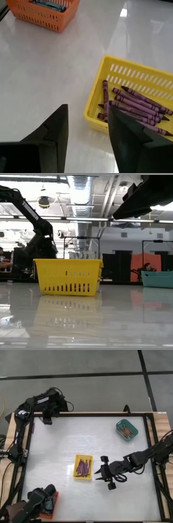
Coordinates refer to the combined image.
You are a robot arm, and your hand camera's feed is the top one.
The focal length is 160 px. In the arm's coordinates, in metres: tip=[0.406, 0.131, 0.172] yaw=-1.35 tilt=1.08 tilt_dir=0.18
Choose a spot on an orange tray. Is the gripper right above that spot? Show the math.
Orange tray: pixel (41, 14)
Going straight down, the gripper lands at: (76, 166)
Offset right in the picture ≈ -0.076 m
Offset up in the picture ≈ 0.271 m
Picture right, in the arm's axes = (cos(yaw), sin(yaw)) = (cos(-1.35), sin(-1.35)) = (0.219, -0.976)
Picture up, in the arm's axes = (-sin(yaw), cos(yaw)) = (0.976, 0.219)
Move = offset right * picture right + offset up * picture up = -0.076 * (0.219, -0.976) + 0.271 * (0.976, 0.219) = (0.248, 0.134) m
Goal = tip + move = (0.406, 0.131) + (0.248, 0.134) = (0.654, 0.265) m
Distance to move = sqrt(0.248^2 + 0.134^2) = 0.282 m
Lined up (within 0.02 m)? 0.282 >= 0.02, so no
